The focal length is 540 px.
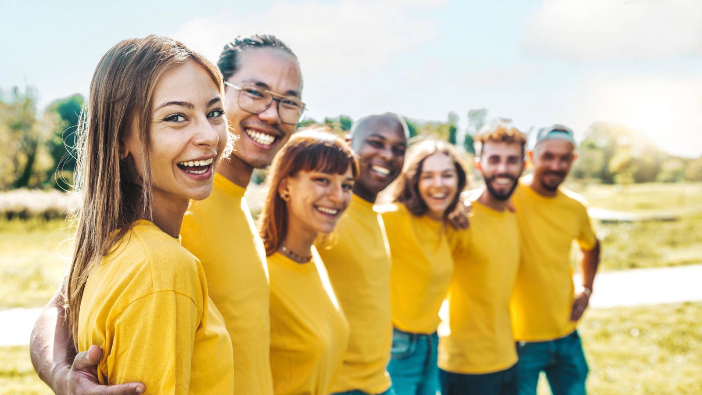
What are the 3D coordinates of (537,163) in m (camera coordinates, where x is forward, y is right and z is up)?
(4.19, 1.46, 0.27)

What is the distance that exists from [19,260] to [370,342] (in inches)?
378

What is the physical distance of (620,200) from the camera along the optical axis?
1969 cm

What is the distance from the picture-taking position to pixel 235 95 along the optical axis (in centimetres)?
212

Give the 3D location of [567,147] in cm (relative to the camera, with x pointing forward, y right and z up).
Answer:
(413, 166, 38)

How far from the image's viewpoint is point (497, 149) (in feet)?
12.6

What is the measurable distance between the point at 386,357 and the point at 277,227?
939 millimetres

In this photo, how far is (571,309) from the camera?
412cm

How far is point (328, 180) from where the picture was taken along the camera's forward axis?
8.29 ft

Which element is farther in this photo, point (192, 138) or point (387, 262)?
point (387, 262)

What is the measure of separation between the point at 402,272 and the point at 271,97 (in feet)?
5.28

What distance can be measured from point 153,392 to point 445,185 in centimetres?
245

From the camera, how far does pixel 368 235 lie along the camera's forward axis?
296cm

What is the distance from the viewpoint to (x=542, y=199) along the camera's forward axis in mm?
4219

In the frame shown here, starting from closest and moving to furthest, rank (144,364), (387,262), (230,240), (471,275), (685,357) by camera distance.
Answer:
(144,364) → (230,240) → (387,262) → (471,275) → (685,357)

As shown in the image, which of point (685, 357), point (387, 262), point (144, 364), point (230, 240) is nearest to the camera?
point (144, 364)

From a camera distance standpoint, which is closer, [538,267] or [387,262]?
[387,262]

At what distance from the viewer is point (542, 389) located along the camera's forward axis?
5258 millimetres

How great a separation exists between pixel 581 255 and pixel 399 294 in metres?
2.20

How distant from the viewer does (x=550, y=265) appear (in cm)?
401

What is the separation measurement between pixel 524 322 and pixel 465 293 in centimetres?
65

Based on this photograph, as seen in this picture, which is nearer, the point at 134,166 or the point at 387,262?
the point at 134,166

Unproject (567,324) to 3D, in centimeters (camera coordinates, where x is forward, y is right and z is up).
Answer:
(401, 162, -95)
